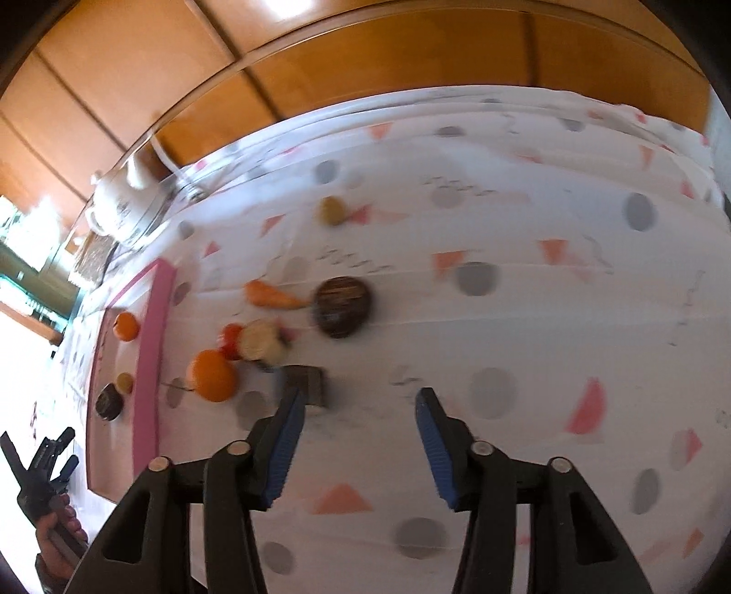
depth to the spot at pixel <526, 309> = 16.2 centimeters
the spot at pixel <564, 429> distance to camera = 12.3 centimeters
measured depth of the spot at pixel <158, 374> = 24.5 centimeters
